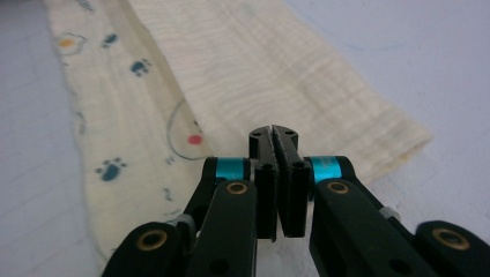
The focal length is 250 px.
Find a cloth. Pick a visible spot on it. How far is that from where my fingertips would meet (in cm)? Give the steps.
Where the fingertips would meet: at (264, 152), depth ~ 11.2 cm
Cloth: at (227, 54), depth ~ 18.0 cm
Forward = object depth - fingertip depth = 18.0 - 11.2 = 6.8 cm
Right of the fingertips ~ -2.1 cm
Down from the fingertips ~ -6.6 cm
Total distance = sqrt(forward**2 + right**2 + down**2) = sqrt(6.8**2 + (-2.1)**2 + (-6.6)**2) = 9.7 cm
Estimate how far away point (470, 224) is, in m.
0.115
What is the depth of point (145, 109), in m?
0.164
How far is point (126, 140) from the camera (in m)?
0.154
